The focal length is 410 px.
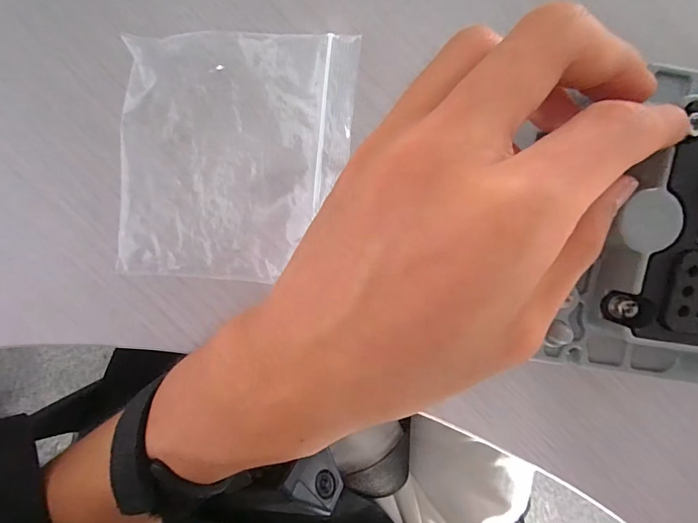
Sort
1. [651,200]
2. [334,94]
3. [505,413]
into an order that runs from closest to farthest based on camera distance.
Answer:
[651,200], [334,94], [505,413]

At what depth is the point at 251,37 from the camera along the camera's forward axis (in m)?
0.176

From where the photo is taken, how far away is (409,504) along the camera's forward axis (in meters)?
0.322

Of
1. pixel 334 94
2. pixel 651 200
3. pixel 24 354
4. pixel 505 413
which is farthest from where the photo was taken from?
pixel 24 354

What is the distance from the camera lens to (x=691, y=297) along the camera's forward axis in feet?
0.486

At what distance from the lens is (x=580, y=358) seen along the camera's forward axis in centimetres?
17.0

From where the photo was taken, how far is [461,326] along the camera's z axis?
10.5 centimetres

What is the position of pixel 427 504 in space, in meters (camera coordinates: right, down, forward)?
(0.059, 0.191, 0.329)

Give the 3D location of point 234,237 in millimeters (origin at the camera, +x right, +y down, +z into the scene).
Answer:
(-53, -11, 182)

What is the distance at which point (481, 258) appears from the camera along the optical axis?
0.095 metres

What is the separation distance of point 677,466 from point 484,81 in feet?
0.786

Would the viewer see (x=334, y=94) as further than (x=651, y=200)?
Yes

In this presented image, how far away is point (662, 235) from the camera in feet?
0.483

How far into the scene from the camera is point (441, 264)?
9.9cm

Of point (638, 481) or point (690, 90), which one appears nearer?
point (690, 90)

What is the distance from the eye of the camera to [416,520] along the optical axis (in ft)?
1.052

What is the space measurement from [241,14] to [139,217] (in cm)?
10.2

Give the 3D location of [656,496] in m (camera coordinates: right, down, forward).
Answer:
(0.158, 0.122, 0.232)

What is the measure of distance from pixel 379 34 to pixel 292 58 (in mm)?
41

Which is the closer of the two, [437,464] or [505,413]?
[505,413]

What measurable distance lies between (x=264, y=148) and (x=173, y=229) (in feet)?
0.182

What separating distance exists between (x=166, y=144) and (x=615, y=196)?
17.1 centimetres
